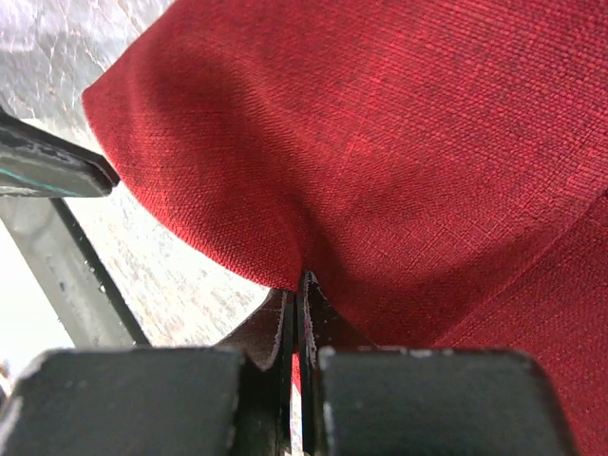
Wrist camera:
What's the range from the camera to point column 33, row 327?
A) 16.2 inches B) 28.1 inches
A
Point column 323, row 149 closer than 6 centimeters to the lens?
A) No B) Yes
A
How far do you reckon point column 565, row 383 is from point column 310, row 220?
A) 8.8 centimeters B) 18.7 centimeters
A
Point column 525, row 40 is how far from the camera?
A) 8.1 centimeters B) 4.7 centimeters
A
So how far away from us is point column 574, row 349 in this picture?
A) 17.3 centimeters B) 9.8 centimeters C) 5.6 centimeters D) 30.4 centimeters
B
